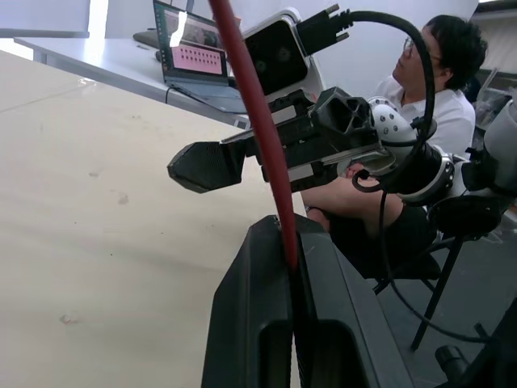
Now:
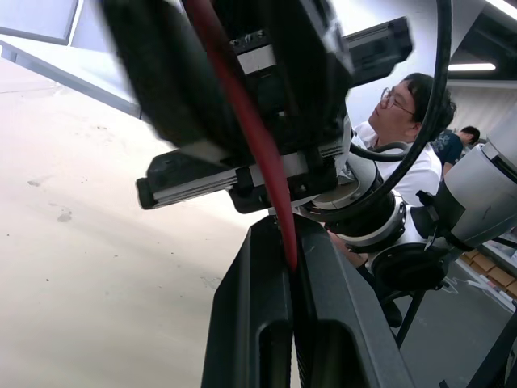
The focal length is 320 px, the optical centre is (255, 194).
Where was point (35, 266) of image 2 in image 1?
[110, 241]
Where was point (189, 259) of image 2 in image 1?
[230, 227]
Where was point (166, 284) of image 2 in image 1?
[214, 248]
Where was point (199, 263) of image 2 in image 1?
[240, 229]
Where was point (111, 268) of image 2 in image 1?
[167, 239]
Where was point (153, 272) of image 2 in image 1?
[202, 239]
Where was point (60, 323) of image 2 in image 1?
[138, 282]
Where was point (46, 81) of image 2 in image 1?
[80, 79]
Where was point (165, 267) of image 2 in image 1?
[211, 235]
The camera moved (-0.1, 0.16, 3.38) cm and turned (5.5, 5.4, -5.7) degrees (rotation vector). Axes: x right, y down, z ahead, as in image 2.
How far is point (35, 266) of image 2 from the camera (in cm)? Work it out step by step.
Match in image 1: (110, 241)
Lens distortion: small
Without the rotation = (110, 241) rotated by (-5.5, -5.4, 5.7) degrees = (63, 259)
Disparity in x = 63 - 35 = 28 px
Pixels from centre = 63 - 255 = -192 px
Depth = (focal length · move right - pixels from centre · move ahead) / disparity = (320 · (-0.1) - (-192) · 3.38) / 28 = (-32 - (-648.96)) / 28 = 616.96 / 28 = 22.0 cm
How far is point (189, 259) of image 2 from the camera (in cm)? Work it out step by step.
Match in image 1: (230, 227)
Lens distortion: small
Without the rotation = (230, 227) rotated by (-5.5, -5.4, 5.7) degrees = (194, 255)
Disparity in x = 194 - 189 = 5 px, too small to triangulate
Estimated depth ≈ 29.5 cm
